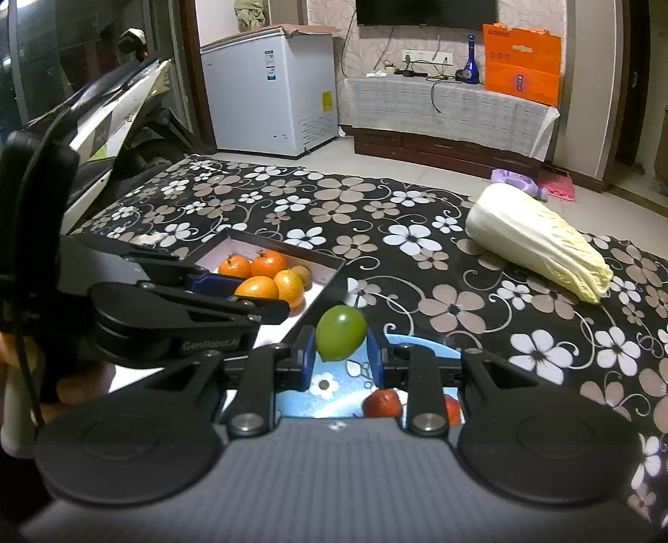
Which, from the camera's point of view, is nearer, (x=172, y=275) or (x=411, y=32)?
(x=172, y=275)

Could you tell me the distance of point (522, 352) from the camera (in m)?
0.250

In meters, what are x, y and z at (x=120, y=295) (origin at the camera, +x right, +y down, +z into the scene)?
(-0.096, 0.017, 0.111)

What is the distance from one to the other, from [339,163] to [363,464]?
1920 millimetres

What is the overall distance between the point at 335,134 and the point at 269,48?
888mm

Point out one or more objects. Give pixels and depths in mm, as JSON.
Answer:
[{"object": "green fruit", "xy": [340, 337], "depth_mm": 138}]

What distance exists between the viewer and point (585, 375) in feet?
0.698

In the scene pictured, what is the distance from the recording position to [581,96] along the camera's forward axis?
1259 millimetres

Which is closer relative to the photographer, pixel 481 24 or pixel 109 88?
pixel 109 88

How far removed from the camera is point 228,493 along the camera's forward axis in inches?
1.43

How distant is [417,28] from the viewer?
5.194ft

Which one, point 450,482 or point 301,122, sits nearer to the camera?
point 450,482

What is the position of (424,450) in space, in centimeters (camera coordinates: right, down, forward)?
(1.6, 3.6, 4.8)

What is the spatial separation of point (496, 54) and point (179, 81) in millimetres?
2200

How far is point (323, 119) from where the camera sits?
2.065 m

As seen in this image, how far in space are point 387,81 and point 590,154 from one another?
1394 mm

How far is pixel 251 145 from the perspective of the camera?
2057mm

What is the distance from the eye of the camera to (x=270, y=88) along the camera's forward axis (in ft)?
5.575
